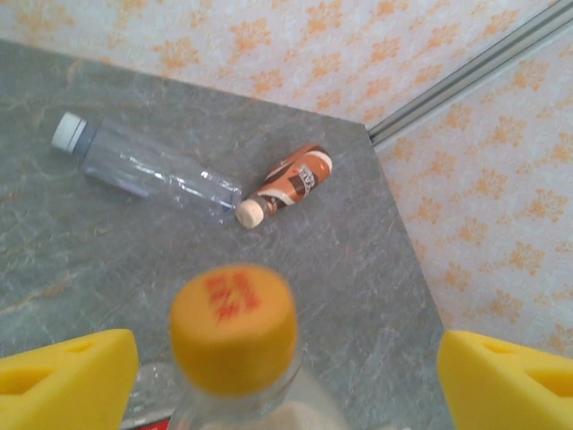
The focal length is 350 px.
Q: in the end effector's frame, how should the end effector translate to align with the orange-capped bottle near x=235, y=327?
Left 1.1 centimetres and up 1.9 centimetres
Gripper fingertips — closer to the brown bottle near x=291, y=184 or the white-capped bottle near x=148, y=165?
The white-capped bottle
